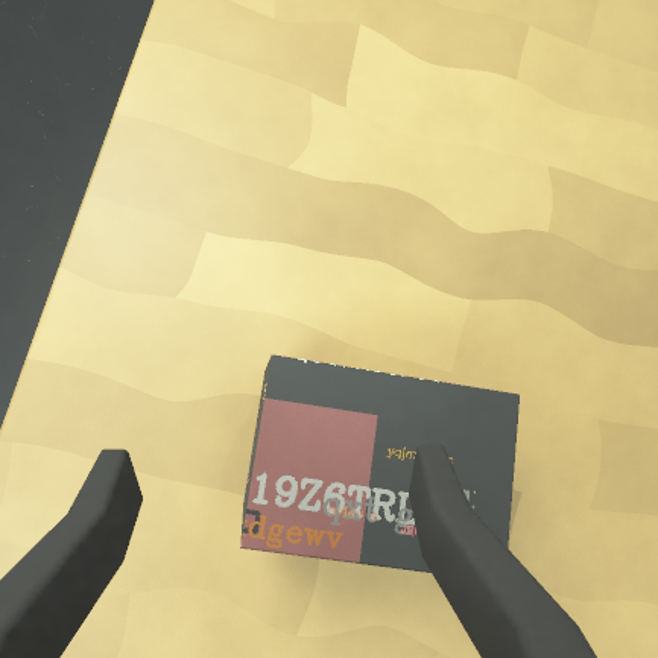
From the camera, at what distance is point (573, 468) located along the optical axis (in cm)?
29.5

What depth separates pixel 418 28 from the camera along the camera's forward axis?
32.5 centimetres

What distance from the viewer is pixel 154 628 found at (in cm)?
24.7

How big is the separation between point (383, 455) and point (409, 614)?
0.434 feet

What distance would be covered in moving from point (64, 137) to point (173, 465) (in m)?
0.94

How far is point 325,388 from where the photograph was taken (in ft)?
0.62

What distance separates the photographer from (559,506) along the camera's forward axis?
29.0 cm

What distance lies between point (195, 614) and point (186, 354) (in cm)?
13.4

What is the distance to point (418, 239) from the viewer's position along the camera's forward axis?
302 millimetres

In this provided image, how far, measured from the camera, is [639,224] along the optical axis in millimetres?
327

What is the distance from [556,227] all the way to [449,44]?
136 mm

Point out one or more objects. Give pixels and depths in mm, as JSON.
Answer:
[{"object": "box", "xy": [365, 459], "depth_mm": 188}]

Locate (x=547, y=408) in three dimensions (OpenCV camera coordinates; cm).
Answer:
(12.7, 4.6, 29.8)

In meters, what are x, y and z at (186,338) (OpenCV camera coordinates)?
(-0.079, 0.005, 0.271)

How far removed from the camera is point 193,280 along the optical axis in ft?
0.91
